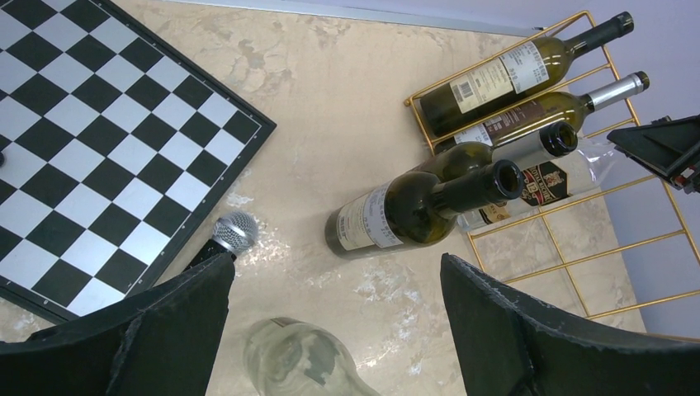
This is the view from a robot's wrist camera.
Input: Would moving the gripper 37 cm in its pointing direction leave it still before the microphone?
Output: no
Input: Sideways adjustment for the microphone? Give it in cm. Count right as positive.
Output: -12.6
